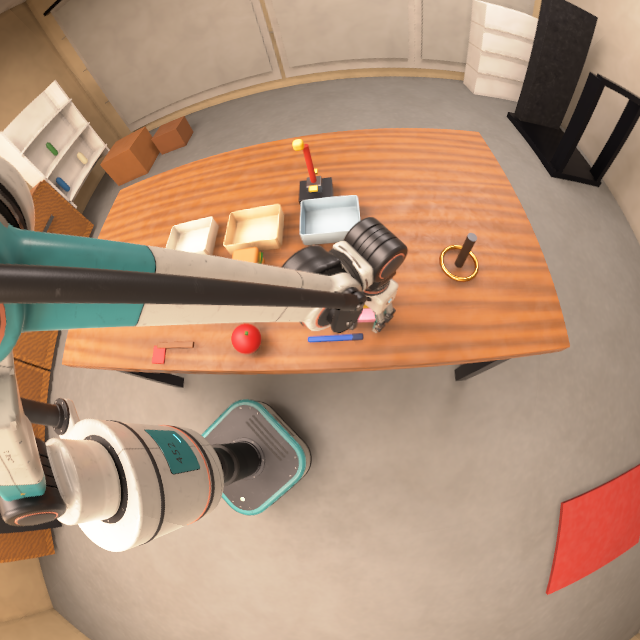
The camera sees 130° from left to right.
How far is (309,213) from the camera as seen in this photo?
0.786 meters

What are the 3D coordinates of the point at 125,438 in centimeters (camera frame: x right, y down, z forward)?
(-37.6, 22.9, 42.1)

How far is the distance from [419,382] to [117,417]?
191.0 cm

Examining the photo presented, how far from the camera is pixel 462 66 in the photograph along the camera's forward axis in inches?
83.20

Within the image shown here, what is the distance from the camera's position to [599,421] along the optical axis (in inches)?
39.70

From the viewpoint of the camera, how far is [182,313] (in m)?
0.196

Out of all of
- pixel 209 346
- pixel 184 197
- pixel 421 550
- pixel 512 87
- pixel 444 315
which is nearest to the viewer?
pixel 444 315

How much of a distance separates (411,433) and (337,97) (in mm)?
3155

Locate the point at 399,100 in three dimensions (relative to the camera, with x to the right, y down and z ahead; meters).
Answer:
(0.822, -2.269, 2.218)

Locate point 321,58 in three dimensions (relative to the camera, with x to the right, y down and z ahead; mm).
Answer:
(17, -2973, 2231)

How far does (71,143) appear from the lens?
5.526 feet

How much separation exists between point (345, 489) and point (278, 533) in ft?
1.423

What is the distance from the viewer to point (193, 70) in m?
2.183

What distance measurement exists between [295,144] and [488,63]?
324.4cm

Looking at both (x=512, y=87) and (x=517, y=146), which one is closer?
(x=517, y=146)

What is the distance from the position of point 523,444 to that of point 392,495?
735 millimetres

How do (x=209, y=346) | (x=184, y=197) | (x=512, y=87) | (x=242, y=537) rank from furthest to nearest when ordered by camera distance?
(x=512, y=87) → (x=242, y=537) → (x=184, y=197) → (x=209, y=346)

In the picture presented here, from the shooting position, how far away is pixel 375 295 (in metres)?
0.468

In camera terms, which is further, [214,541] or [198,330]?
[214,541]

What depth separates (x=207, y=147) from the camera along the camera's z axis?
2.360 metres

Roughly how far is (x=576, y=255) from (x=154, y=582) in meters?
3.668

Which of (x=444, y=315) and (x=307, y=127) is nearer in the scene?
(x=444, y=315)

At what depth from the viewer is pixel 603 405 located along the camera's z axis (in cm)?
103.2
